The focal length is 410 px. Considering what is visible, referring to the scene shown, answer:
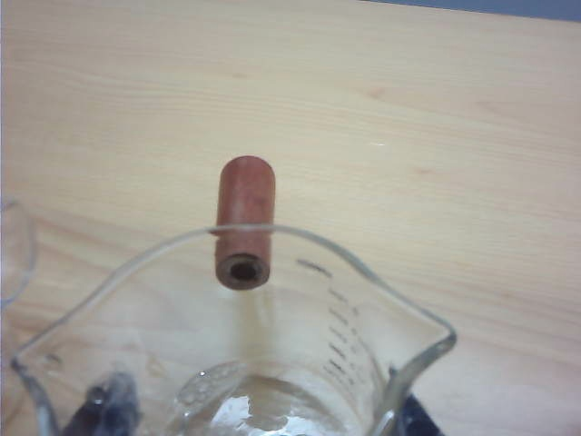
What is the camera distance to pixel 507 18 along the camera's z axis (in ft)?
1.282

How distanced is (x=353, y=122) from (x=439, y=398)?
16.2cm

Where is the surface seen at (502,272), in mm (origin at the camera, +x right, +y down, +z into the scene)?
(81, 22, 163)

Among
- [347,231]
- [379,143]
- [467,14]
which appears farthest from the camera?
[467,14]

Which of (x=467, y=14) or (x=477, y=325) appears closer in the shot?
(x=477, y=325)

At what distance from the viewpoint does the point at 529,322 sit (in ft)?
0.481

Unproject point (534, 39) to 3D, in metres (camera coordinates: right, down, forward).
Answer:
(0.205, -0.152, 0.356)

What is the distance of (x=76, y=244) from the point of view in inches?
6.55

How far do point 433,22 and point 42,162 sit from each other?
0.337 metres

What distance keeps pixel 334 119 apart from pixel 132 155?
0.115 m

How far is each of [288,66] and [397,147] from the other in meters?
0.117

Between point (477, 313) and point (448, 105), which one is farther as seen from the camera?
point (448, 105)

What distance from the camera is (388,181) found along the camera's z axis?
20.4 cm

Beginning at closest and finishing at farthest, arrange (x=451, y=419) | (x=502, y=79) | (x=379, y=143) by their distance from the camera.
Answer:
(x=451, y=419), (x=379, y=143), (x=502, y=79)

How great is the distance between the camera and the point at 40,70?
0.279 metres

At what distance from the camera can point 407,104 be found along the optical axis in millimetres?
261

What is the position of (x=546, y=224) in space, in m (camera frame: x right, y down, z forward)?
(0.111, 0.004, 0.185)

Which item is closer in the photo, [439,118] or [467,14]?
[439,118]

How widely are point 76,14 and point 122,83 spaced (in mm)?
152

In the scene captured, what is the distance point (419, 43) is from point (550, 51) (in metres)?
0.106

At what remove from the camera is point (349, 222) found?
181 mm

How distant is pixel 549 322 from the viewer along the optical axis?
0.147m

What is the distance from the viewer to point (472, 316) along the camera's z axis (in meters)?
0.148
